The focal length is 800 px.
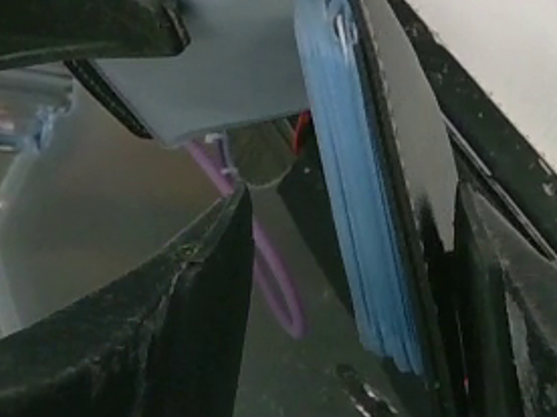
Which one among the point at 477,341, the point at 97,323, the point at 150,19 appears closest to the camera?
the point at 97,323

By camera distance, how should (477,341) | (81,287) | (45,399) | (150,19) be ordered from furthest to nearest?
(81,287) > (150,19) > (477,341) > (45,399)

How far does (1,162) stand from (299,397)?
54.6cm

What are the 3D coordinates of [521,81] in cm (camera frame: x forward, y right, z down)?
(40.6, 12.9, -6.7)

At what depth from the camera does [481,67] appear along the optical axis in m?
0.43

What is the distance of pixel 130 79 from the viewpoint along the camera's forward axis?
0.610 feet

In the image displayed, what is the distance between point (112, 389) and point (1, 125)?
79.5 centimetres

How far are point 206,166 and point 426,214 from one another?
0.49 metres

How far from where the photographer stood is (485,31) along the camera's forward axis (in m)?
0.43

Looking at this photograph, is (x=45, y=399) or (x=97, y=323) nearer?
(x=45, y=399)

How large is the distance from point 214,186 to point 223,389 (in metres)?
0.49

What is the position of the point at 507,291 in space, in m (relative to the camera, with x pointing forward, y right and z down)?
(0.094, 0.027, 0.010)

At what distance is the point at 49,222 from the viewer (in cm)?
82.7

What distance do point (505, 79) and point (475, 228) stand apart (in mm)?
314

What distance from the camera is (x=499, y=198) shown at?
16.50 inches

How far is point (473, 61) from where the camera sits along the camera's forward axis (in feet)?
1.42

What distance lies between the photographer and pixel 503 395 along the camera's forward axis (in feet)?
0.31

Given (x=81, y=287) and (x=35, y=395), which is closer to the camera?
(x=35, y=395)

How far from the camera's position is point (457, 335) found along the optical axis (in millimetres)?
134

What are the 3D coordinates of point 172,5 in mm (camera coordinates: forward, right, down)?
(152, -20, -39)

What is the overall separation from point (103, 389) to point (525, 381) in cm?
4.0

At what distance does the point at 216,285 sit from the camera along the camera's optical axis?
0.12 m
